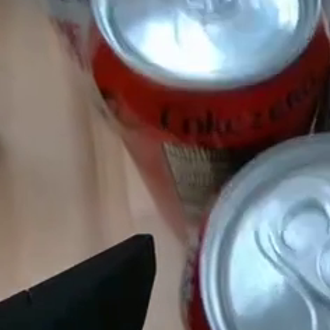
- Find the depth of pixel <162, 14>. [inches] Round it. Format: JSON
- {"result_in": 4}
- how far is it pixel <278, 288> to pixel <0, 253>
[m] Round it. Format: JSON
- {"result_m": 0.17}
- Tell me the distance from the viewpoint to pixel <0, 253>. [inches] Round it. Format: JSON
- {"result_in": 9}
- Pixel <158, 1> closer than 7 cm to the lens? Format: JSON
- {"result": false}
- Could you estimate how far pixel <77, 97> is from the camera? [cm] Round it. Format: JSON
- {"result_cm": 25}
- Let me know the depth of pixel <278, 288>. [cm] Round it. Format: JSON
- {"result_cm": 8}
